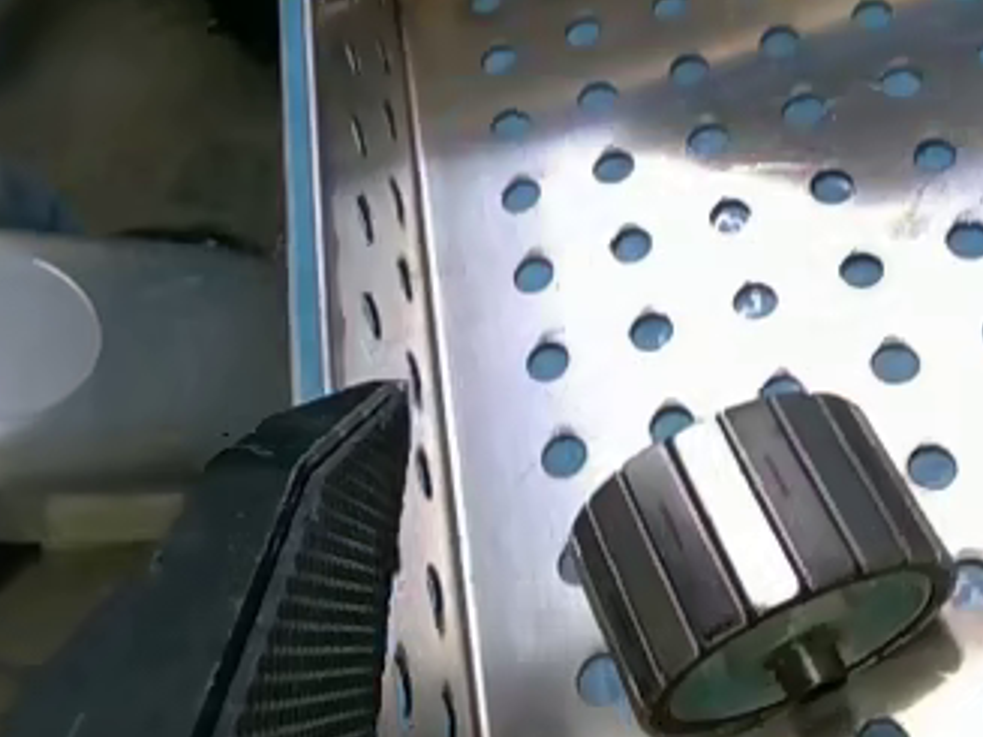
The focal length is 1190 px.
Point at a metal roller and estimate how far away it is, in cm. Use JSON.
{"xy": [756, 555], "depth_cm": 10.2}
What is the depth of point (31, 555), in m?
0.33
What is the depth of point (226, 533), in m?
0.07
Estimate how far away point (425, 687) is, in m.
0.12
